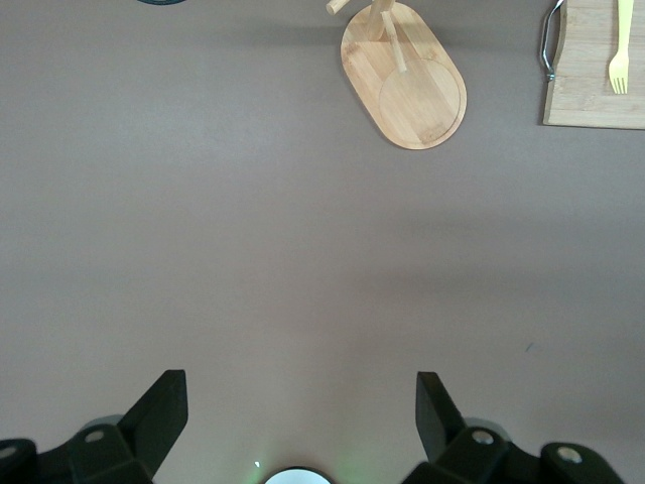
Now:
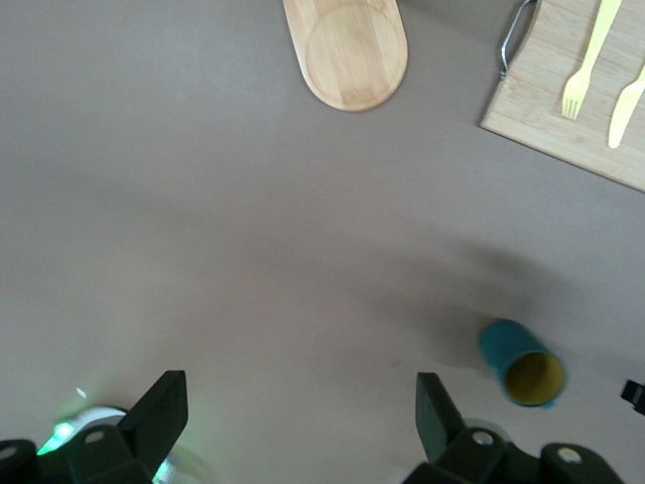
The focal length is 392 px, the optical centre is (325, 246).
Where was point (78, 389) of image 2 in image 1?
[253, 461]
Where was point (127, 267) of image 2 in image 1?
[270, 340]
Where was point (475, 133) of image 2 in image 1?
[539, 131]
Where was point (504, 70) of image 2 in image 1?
[550, 72]
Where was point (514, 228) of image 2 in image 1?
[597, 198]
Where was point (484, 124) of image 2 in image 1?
[546, 121]
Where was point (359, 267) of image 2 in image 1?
[473, 275]
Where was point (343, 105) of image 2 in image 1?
[422, 145]
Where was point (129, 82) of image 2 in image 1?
[234, 183]
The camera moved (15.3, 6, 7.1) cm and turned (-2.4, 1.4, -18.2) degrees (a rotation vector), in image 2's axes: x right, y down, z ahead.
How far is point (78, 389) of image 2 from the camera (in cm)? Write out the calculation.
In image 1: (253, 461)
Lens distortion: small
With the camera's turn undone = (253, 461) rotated by (2.4, -1.4, 18.2) degrees = (184, 408)
Shift in x = 184 - 78 = 106 px
Pixels from centre = 184 - 325 = -141 px
Depth = (focal length * move right - pixels from centre * move ahead) / shift = (392 * 15.3 - (-141) * 7.1) / 106 = (5997.6 - (-1001.1)) / 106 = 6998.7 / 106 = 66.0 cm
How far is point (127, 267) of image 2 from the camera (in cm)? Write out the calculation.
In image 1: (270, 340)
Lens distortion: small
With the camera's turn undone = (270, 340) rotated by (2.4, -1.4, 18.2) degrees = (237, 300)
Shift in x = 237 - 127 = 110 px
Pixels from centre = 237 - 325 = -88 px
Depth = (focal length * move right - pixels from centre * move ahead) / shift = (392 * 15.3 - (-88) * 7.1) / 110 = (5997.6 - (-624.8)) / 110 = 6622.4 / 110 = 60.2 cm
